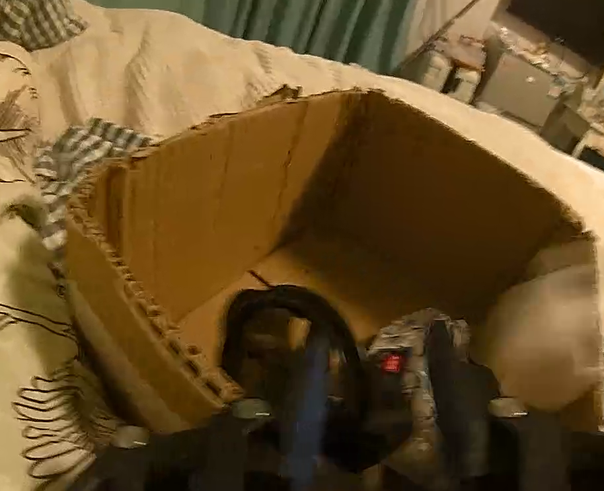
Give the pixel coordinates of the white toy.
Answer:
(544, 338)

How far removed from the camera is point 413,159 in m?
0.324

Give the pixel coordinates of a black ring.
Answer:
(286,312)

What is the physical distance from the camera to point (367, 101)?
327 millimetres

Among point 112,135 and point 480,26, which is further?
point 480,26

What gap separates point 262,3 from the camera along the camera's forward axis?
195.0 cm

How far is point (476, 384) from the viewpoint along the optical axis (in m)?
0.082

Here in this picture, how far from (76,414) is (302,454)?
112mm

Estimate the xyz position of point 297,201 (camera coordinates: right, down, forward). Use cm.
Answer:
(-0.4, -3.7, 34.0)

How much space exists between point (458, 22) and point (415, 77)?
0.478 meters

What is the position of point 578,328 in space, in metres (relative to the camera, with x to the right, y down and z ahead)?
(0.149, 0.049, 0.180)

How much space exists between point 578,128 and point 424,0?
113.3 cm

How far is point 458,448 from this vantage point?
0.067m

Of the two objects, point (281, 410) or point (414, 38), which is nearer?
point (281, 410)

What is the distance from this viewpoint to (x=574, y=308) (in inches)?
7.78

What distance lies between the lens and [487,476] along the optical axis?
6.0 centimetres

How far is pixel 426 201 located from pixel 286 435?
0.949ft

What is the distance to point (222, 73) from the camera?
50.0 cm

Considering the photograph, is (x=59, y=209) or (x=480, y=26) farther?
(x=480, y=26)
